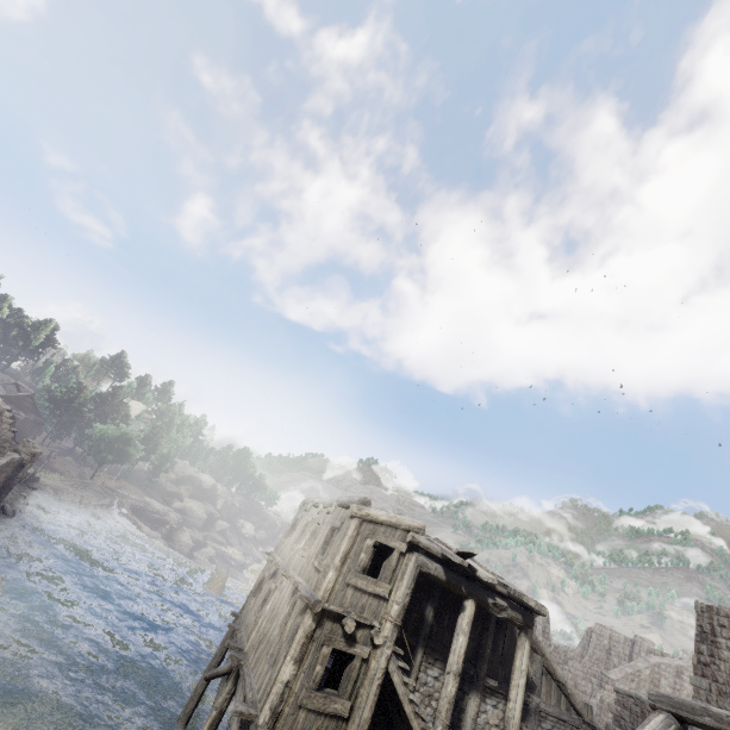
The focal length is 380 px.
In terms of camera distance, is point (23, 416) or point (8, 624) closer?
point (8, 624)

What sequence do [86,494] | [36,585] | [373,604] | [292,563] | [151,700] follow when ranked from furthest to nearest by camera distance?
1. [86,494]
2. [36,585]
3. [151,700]
4. [292,563]
5. [373,604]

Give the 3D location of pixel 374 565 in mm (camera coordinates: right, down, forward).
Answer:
(336, 6977, 12972)

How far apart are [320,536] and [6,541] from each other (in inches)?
1062

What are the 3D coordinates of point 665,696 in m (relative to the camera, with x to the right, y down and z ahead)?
(6.67, 7.42, 8.28)

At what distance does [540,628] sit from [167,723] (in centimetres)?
3760

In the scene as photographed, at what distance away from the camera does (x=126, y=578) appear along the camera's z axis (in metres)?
32.5

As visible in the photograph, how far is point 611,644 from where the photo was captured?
4080 cm

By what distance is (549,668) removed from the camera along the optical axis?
13.7 meters

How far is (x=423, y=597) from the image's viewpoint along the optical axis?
1315 cm

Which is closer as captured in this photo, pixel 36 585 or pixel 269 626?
pixel 269 626

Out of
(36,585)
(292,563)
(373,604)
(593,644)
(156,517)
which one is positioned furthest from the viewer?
(156,517)

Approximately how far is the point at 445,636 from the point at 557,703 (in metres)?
5.16

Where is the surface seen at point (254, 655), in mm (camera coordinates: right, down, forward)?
(-3518, 9343, 11992)

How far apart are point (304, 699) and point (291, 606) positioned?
2.33 m

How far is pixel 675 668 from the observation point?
3287 cm

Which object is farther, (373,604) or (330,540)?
(330,540)

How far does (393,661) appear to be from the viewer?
10250 mm

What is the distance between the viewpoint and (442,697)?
1039 cm

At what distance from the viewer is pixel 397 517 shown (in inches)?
461

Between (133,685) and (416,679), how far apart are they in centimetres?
1466

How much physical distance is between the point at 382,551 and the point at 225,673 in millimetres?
7621

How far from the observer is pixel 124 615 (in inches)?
987
